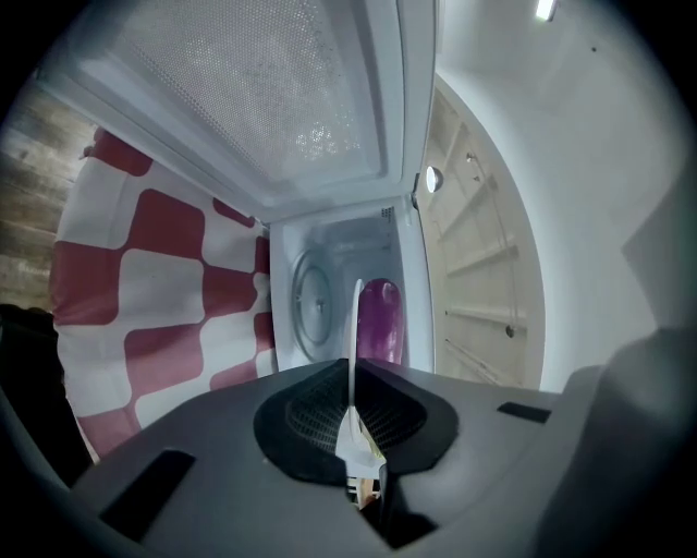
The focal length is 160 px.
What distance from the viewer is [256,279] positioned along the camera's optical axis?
241 millimetres

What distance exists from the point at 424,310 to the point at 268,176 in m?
0.252

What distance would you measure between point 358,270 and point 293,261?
241 mm

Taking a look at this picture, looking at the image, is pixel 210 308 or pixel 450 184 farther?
pixel 450 184

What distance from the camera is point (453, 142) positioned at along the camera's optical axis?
9.502ft

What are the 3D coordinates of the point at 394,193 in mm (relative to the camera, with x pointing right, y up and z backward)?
(61, 111, -199)

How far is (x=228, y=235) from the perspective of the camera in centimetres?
19.1

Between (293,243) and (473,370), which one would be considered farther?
(473,370)

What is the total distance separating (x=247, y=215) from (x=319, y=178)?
0.426ft

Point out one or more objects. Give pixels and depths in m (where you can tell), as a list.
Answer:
- microwave door (240,87)
- eggplant (379,322): 0.137 m
- plate (356,317)

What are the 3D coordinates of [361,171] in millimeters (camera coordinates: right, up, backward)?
(14, 122, -170)

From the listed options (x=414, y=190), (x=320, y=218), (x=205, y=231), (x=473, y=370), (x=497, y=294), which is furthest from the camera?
(x=473, y=370)

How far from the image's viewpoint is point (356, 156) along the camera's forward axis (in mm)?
150

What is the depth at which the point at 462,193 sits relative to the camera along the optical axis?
3.428 m

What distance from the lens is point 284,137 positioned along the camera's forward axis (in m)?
0.121

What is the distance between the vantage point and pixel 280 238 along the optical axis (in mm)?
251

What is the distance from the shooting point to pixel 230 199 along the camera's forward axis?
0.580 ft

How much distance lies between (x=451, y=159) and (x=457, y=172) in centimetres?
44.9
